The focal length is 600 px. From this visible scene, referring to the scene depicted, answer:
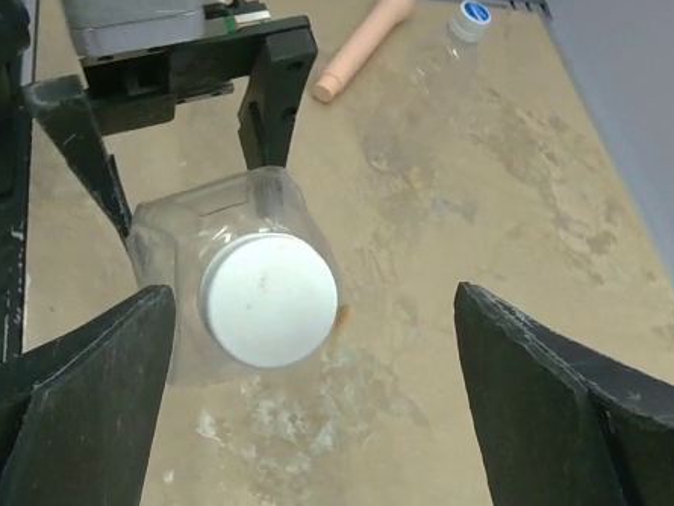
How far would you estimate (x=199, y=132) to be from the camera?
0.619m

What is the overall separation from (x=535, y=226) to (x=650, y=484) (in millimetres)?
667

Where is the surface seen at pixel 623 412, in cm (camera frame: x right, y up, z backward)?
(3.5, -1.9, -7.4)

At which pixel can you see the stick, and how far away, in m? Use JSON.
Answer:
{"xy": [367, 41], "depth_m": 0.717}

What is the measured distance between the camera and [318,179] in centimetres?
63.6

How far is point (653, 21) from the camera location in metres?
0.764

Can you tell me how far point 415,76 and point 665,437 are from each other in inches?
29.20

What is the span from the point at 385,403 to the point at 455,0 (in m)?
0.623

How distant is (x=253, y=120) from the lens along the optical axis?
0.282 meters

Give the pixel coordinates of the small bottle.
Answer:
(436, 73)

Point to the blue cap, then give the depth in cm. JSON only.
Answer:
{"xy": [473, 15], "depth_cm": 50.5}

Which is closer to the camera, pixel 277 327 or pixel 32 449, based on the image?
pixel 32 449

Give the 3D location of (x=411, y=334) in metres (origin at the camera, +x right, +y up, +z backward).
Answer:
(0.071, -0.078, -0.585)

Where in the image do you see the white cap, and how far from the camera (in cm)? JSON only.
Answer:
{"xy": [265, 297], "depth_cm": 17.1}

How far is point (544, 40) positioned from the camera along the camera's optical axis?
2.901ft

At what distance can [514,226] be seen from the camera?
690 millimetres

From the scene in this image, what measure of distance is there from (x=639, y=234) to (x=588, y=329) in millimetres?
176

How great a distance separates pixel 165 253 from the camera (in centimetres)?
20.9

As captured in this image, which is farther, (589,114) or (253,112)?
(589,114)

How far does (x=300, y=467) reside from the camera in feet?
1.631

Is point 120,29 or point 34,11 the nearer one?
point 120,29
